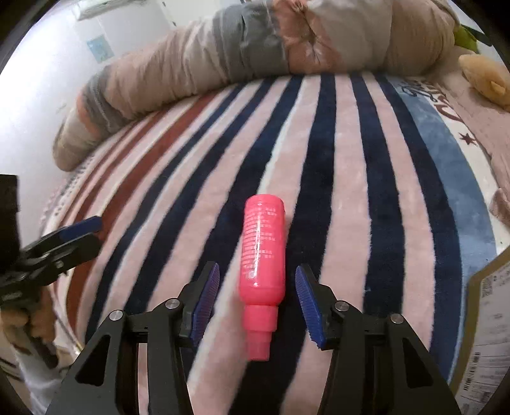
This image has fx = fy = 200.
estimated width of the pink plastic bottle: 30 mm
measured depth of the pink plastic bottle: 125 mm
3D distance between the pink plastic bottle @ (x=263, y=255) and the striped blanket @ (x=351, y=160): 141 mm
